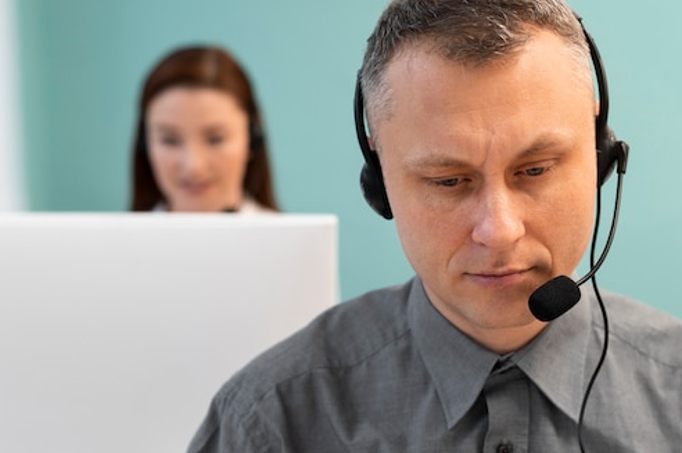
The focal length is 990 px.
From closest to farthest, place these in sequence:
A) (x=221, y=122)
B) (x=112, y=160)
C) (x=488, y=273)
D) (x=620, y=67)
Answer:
(x=488, y=273), (x=221, y=122), (x=620, y=67), (x=112, y=160)

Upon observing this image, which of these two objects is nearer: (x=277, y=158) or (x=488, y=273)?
(x=488, y=273)

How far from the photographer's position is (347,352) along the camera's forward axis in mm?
1127

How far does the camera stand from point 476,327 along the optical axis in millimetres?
1071

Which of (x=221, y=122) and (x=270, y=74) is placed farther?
(x=270, y=74)

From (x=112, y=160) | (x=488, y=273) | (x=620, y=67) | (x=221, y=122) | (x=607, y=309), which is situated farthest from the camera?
(x=112, y=160)

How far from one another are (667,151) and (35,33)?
222 centimetres

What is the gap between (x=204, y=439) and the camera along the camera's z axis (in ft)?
3.40

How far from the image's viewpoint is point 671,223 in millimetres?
3136

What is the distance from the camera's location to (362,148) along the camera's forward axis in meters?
1.04

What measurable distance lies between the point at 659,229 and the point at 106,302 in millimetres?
2482

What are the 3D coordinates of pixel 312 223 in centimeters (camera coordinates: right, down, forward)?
(-3, 0, 107)

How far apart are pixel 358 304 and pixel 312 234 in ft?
0.50

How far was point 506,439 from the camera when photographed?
102 cm

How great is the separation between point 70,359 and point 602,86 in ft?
1.97

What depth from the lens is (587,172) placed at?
96 centimetres

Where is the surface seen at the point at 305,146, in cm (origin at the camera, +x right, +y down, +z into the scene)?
(-12, -28, 343)

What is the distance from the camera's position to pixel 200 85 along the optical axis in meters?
2.57

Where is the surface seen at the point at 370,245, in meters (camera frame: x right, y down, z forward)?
(0.10, 0.07, 3.39)

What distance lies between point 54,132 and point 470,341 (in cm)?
285

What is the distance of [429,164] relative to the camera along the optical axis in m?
0.94

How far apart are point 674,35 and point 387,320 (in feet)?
7.48
